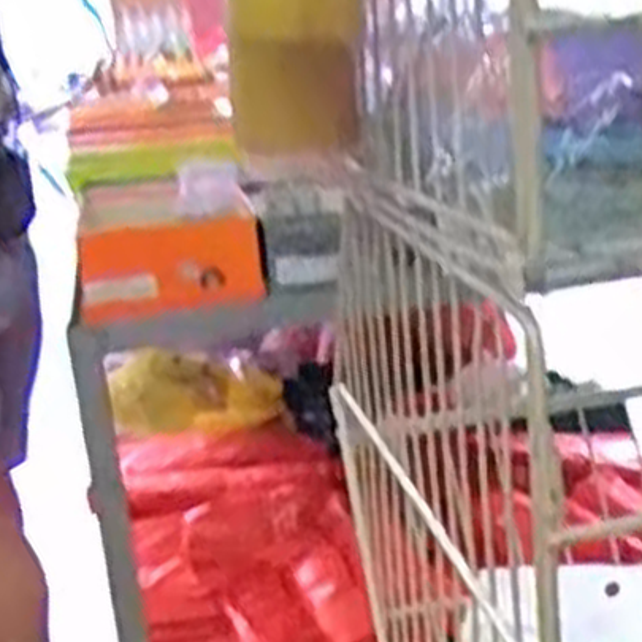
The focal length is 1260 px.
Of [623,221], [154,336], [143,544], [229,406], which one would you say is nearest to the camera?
[623,221]

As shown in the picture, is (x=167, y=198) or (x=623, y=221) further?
(x=167, y=198)

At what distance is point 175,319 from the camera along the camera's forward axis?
1.40 m

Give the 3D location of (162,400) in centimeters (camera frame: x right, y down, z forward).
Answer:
(-32.8, 16.6, 263.2)

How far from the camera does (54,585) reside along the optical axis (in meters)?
2.08

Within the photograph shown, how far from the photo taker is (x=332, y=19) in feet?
1.64

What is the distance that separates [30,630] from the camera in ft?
7.34

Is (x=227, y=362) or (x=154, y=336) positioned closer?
(x=154, y=336)

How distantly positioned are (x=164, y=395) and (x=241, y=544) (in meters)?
0.73

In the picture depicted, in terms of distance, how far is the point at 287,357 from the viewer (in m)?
2.76

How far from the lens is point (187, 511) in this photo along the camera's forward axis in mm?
2049

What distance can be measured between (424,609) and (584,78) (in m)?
0.45

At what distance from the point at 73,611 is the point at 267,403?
25.44 inches

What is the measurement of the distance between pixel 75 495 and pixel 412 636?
55.66 inches

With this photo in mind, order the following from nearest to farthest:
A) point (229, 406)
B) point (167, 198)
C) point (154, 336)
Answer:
point (154, 336) → point (167, 198) → point (229, 406)

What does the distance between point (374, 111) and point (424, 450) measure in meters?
0.32

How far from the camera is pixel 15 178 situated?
1.79 meters

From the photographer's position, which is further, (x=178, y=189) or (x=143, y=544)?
(x=143, y=544)

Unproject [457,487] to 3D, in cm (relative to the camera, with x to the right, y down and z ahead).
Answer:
(9.2, 11.2, 83.8)

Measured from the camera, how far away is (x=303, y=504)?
2010mm

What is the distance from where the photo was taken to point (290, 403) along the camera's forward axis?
2.57 metres

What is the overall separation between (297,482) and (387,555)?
4.299ft

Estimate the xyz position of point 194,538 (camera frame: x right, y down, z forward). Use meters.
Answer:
(-0.199, 0.341, 1.974)
